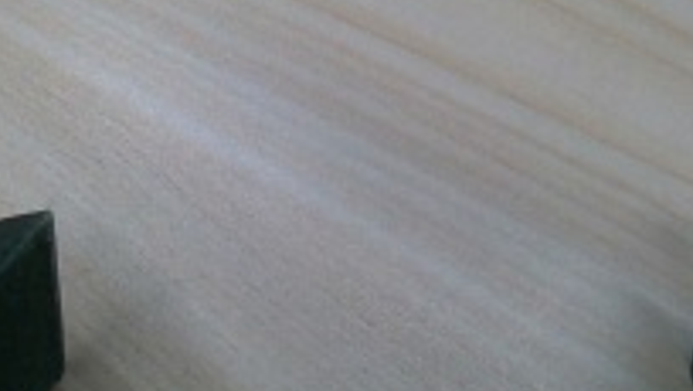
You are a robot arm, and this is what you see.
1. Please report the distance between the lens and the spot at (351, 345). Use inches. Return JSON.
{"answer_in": 4.1}
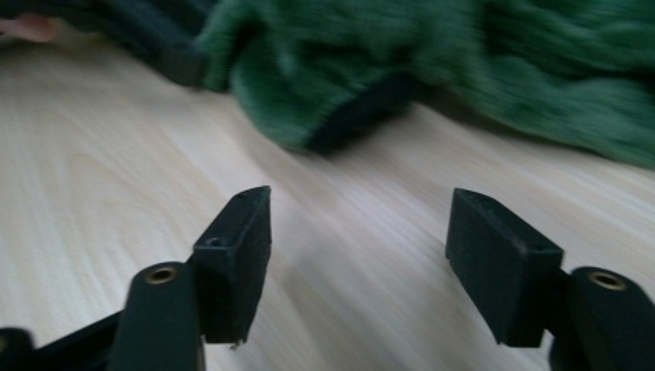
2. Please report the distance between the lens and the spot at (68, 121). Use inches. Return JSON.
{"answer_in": 6.6}
